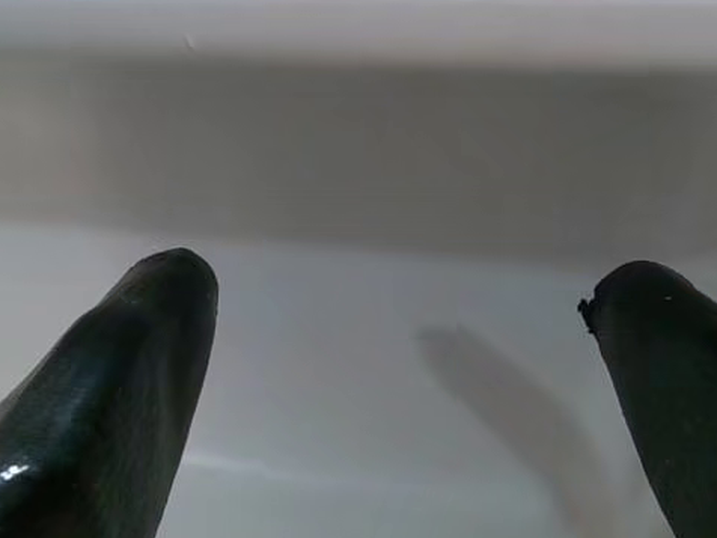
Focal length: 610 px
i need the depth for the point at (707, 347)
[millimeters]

71 mm.

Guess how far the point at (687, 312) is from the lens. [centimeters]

7.8 cm.

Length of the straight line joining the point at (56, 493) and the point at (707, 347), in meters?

0.071 m.

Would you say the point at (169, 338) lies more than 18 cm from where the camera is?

No.

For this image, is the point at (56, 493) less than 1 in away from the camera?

No.

